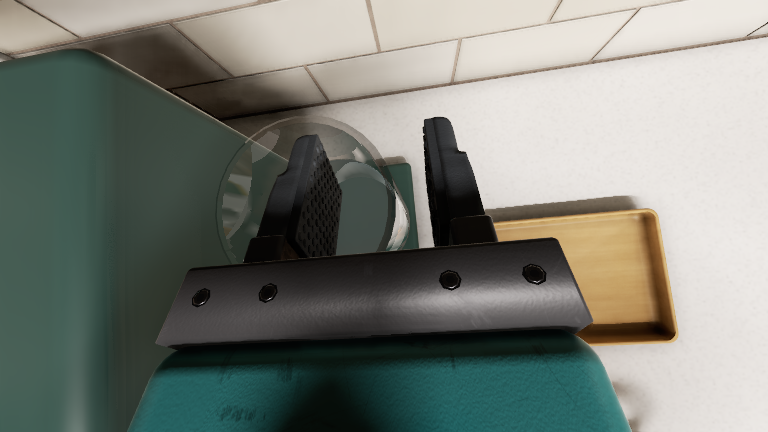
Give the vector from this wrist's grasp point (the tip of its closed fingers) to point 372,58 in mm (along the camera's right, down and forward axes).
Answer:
(-8, -128, 146)

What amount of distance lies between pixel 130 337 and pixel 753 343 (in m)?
0.496

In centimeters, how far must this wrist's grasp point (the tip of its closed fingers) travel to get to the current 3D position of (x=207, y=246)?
10.3

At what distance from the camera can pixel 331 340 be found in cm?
6.2

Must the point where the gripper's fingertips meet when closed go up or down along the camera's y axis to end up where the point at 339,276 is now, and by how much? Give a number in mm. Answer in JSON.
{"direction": "down", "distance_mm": 40}

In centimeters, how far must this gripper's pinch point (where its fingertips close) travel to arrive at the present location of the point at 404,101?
24.3

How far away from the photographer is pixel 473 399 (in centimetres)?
4.9

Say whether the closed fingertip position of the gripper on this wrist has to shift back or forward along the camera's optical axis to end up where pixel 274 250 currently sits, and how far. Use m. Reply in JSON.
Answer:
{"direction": "back", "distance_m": 0.047}

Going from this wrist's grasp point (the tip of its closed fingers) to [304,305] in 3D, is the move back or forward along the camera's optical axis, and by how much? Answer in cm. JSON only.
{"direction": "back", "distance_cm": 6.4}

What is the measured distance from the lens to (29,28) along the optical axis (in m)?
0.207

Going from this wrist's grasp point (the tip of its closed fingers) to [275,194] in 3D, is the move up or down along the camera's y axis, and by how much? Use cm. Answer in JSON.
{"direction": "down", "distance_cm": 1.8}

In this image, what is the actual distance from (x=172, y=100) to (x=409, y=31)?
0.193 meters

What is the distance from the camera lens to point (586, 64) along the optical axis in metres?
0.321

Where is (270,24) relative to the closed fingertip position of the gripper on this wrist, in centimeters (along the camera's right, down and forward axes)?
(-8.7, -12.6, 9.4)

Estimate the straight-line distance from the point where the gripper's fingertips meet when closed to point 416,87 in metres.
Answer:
0.246

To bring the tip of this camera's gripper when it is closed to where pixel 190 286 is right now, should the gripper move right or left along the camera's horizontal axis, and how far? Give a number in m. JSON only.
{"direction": "left", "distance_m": 0.047}

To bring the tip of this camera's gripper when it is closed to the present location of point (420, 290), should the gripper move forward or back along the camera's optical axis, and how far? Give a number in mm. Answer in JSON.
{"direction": "back", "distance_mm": 67}

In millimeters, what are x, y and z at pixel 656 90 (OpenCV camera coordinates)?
(295, -136, 305)

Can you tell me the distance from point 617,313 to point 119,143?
0.410 metres

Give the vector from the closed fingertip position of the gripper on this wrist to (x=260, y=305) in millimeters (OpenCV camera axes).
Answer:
(-26, 46, -63)
